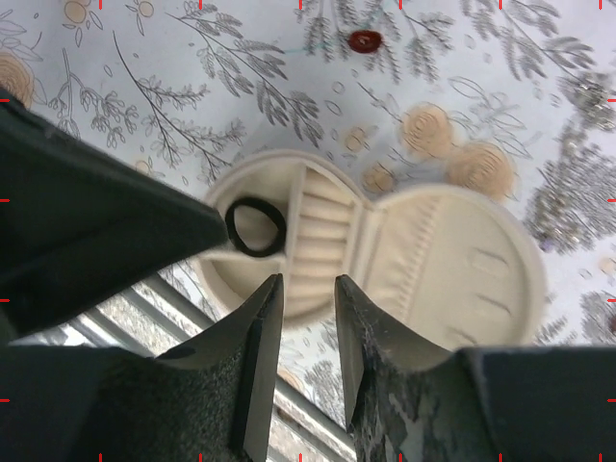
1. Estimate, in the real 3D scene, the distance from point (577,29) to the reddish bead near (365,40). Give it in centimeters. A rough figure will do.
11cm
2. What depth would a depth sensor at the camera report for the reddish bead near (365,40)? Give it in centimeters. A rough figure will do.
20cm
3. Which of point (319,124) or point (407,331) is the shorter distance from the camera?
point (407,331)
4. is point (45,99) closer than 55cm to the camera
yes
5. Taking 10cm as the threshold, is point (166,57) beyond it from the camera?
yes
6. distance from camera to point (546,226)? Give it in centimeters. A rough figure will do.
22cm
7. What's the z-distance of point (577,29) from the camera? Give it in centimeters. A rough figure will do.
20cm
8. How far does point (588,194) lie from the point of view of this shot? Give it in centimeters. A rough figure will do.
22cm
